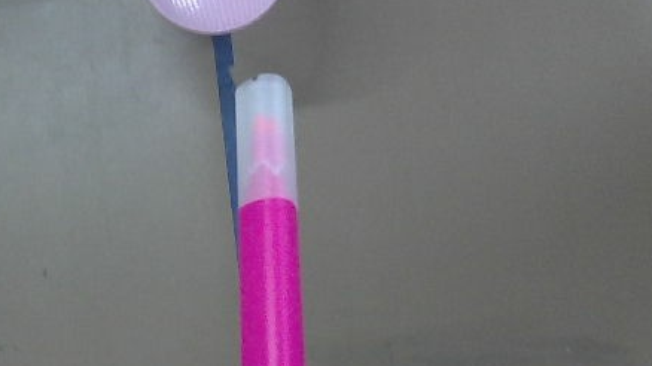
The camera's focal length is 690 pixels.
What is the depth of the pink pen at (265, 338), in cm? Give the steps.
Physical span ≈ 1.4 cm
Endpoints: (243, 339), (303, 337)
Span in pixels = √((303 − 243)² + (339 − 337)²) = 60 px
Distance from the camera = focal length × physical span / span in pixels = 690 × 1.4 / 60 = 16.1 cm
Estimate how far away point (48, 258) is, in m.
0.38
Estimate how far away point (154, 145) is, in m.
0.37
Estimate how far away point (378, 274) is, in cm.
36.3
